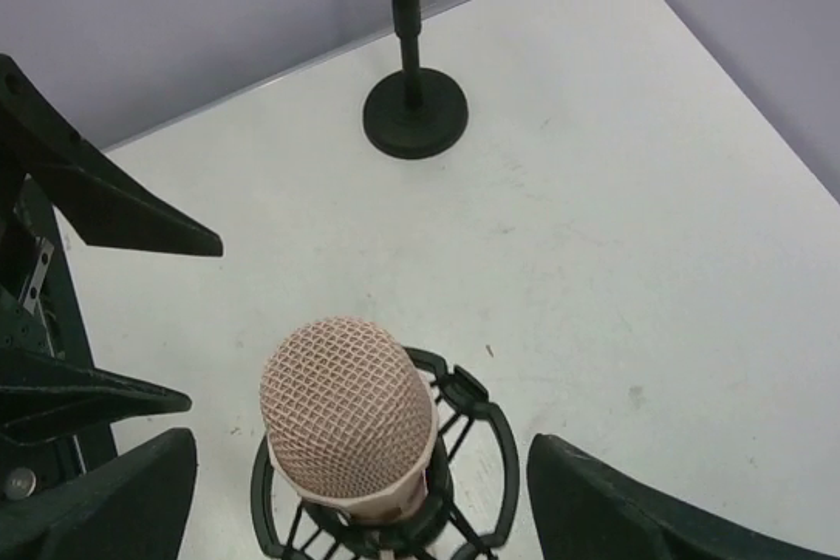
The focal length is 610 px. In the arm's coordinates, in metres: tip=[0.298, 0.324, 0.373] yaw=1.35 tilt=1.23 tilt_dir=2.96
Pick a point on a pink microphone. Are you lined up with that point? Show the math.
Pink microphone: pixel (350, 410)
Spot straight below the gripper: (368, 460)
Error right in the picture ≈ -0.004 m
Error up in the picture ≈ 0.012 m
Picture right, in the arm's axes = (cos(yaw), sin(yaw)) = (cos(1.35), sin(1.35)) = (0.219, 0.976)
Picture up, in the arm's axes = (-sin(yaw), cos(yaw)) = (-0.976, 0.219)
Move = error right · picture right + error up · picture up = -0.004 · (0.219, 0.976) + 0.012 · (-0.976, 0.219) = (-0.013, -0.001) m
New position = tip + move = (0.298, 0.324) + (-0.013, -0.001) = (0.285, 0.323) m
Distance to move = √((-0.013)² + (-0.001)²) = 0.013 m
Lined up (within 0.02 m)? 0.013 < 0.02, so yes
